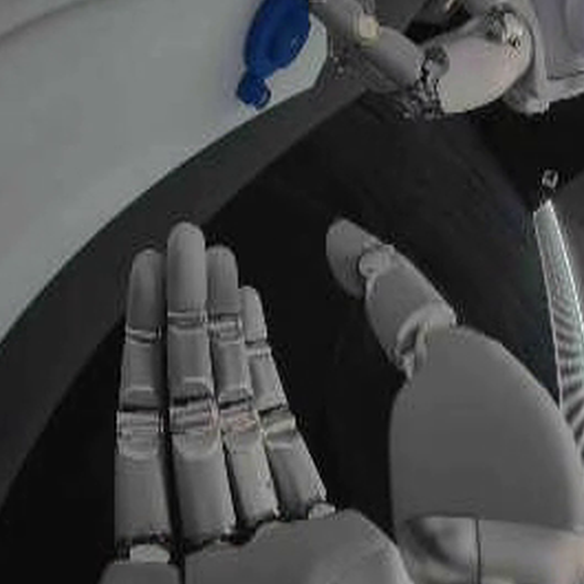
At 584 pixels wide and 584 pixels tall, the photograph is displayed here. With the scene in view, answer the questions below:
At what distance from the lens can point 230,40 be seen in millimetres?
161

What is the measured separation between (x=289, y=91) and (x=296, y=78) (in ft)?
0.05

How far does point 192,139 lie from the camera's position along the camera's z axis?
0.657ft

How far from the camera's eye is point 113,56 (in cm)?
9.9

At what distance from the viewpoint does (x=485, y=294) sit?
3.937ft

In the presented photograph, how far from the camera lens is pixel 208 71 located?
0.16 m

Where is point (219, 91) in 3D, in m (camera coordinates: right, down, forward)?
(-0.052, -0.110, 0.189)

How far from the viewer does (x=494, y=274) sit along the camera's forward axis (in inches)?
50.97

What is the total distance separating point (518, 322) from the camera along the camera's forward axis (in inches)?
48.09

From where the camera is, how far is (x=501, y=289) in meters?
1.26

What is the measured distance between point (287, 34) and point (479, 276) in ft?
4.51

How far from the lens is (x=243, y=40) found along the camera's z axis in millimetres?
171

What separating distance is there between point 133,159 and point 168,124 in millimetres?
27

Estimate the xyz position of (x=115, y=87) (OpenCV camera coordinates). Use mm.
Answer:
(-79, -74, 112)

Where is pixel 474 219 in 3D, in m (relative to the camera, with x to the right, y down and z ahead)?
(0.982, -0.347, 1.422)
